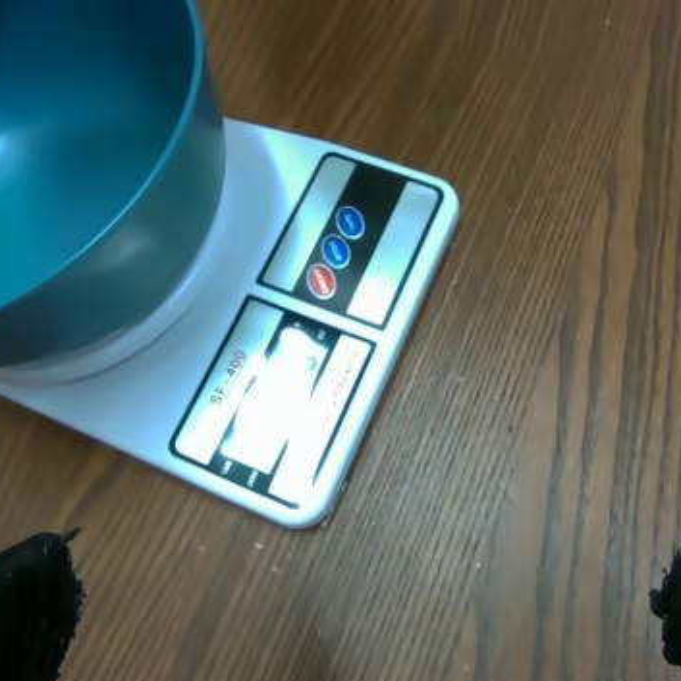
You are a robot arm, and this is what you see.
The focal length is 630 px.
<question>What's the along-axis gap between the gripper tips and the scale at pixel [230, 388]?
A. 0.254 metres B. 0.135 metres C. 0.038 metres D. 0.071 metres</question>
<answer>B.</answer>
<question>How far is the scale displaced sideways from the gripper fingers?
A. 0.057 metres left B. 0.057 metres right</question>
<answer>A.</answer>
